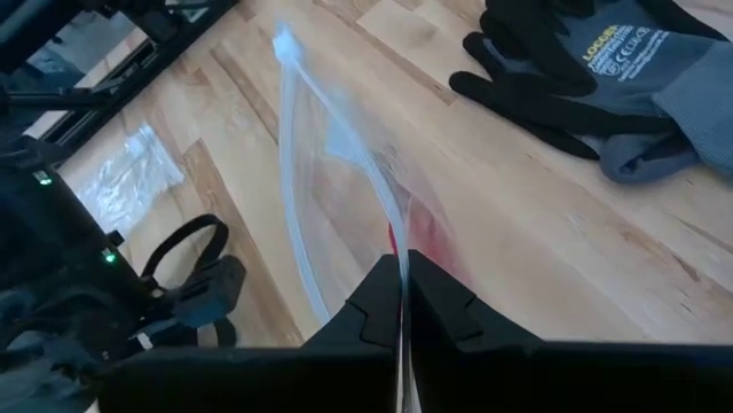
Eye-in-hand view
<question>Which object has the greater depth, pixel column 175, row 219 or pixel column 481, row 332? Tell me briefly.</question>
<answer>Looks like pixel column 175, row 219.</answer>
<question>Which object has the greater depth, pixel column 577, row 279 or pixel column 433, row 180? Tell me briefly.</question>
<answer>Looks like pixel column 433, row 180.</answer>
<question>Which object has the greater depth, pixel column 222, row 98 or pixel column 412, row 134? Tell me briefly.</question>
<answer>Looks like pixel column 222, row 98.</answer>
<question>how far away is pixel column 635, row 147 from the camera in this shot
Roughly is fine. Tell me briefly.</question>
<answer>Roughly 9 inches.</answer>
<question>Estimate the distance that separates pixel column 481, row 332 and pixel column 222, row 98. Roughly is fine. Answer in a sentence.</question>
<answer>My estimate is 18 inches.</answer>
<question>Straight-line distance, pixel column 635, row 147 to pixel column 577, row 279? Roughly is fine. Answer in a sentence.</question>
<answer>That's roughly 3 inches.</answer>
